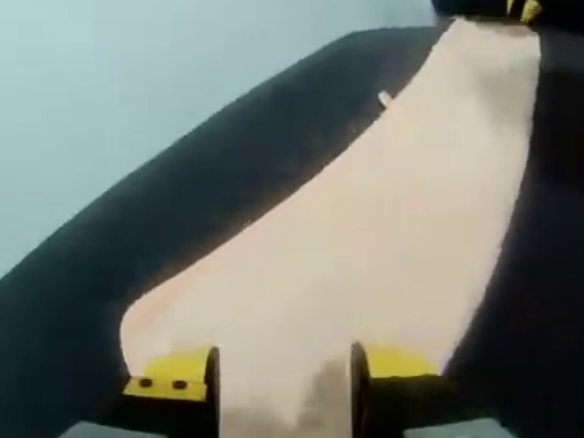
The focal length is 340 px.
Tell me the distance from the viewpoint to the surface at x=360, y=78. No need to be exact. around 464 millimeters
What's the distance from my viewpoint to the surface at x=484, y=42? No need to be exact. around 457 millimeters
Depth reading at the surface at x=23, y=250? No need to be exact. around 369 millimeters
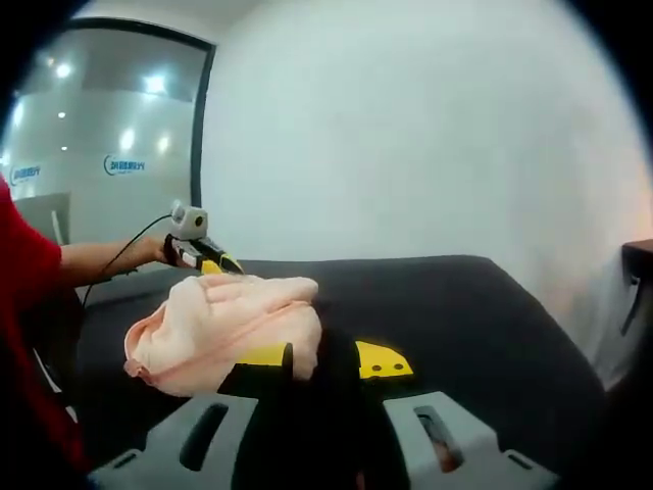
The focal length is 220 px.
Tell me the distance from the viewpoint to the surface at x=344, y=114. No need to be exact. around 606 millimeters
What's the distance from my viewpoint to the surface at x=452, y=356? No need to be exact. around 129 millimeters
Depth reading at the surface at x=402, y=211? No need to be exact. around 567 millimeters
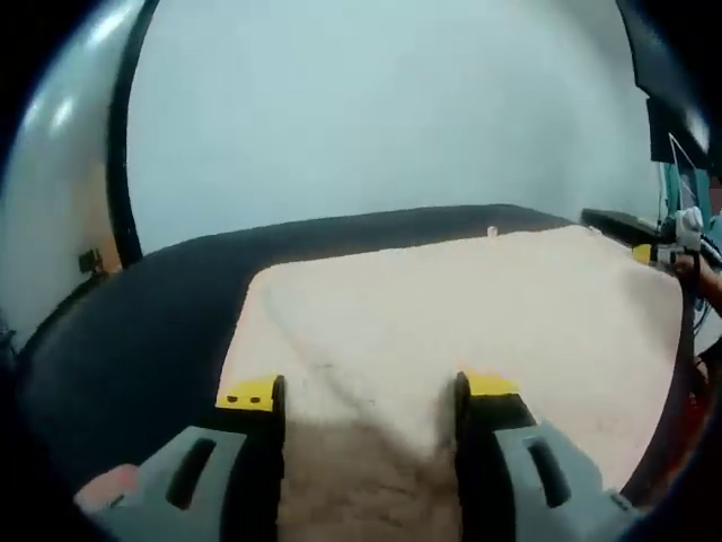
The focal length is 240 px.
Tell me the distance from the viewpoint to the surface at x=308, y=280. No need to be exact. around 227 millimeters
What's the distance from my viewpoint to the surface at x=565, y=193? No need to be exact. around 794 millimeters
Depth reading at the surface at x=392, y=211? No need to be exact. around 582 millimeters
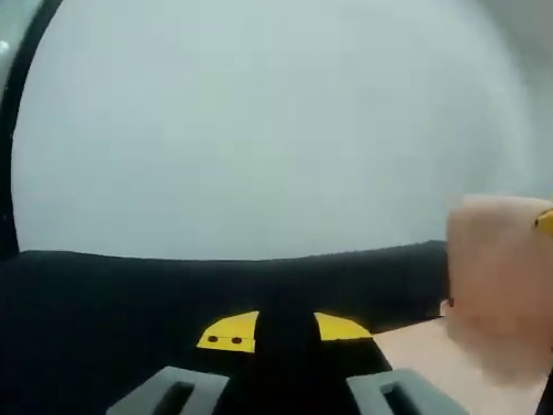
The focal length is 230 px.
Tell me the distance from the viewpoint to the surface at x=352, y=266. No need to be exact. around 417 millimeters
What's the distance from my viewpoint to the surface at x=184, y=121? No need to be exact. around 389 millimeters
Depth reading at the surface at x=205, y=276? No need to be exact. around 351 millimeters
